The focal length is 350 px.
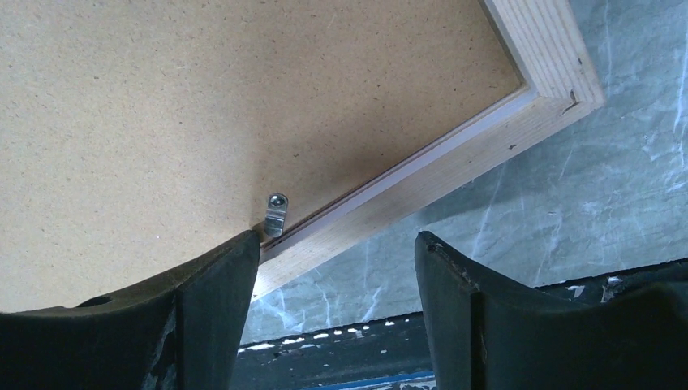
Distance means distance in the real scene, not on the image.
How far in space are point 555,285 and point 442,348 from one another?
110 mm

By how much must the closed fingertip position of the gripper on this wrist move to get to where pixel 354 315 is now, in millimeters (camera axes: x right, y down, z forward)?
(8, 51, 52)

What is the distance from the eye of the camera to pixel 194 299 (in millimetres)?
88

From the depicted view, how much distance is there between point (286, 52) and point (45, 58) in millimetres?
79

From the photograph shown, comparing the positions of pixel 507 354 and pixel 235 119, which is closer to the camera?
pixel 507 354

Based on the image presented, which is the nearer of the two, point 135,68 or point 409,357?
point 135,68

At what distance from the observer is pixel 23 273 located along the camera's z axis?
173mm

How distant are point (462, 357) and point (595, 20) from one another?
0.108 m

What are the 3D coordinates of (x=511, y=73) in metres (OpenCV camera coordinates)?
(0.052, -0.039, 0.114)

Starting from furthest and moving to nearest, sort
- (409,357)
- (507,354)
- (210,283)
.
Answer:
(409,357) → (210,283) → (507,354)

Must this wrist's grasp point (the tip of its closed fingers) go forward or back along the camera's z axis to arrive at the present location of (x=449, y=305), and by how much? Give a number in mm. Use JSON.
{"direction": "back", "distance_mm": 51}

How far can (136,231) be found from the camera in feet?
0.511

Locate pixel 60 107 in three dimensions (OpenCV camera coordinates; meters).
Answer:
(-0.102, -0.030, 0.122)

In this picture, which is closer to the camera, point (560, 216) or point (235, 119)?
point (235, 119)

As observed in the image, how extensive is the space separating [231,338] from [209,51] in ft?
0.305

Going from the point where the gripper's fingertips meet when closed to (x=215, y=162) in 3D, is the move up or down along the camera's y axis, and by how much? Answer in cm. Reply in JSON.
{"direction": "up", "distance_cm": 3.1}

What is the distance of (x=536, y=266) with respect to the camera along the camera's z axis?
17.4 centimetres

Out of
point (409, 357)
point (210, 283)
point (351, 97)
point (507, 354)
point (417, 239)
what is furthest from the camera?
point (409, 357)

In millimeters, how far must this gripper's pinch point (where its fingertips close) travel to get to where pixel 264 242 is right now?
34

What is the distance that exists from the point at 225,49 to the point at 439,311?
4.16 inches

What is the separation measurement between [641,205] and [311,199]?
0.465 feet

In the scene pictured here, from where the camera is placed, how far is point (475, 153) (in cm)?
12.5

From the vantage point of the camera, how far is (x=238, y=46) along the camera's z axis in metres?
0.109

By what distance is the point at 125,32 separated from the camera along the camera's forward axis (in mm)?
108

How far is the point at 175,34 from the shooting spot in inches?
4.23

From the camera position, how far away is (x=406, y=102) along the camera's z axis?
0.120 metres

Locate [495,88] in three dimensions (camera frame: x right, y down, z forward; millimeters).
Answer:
(48, -35, 117)
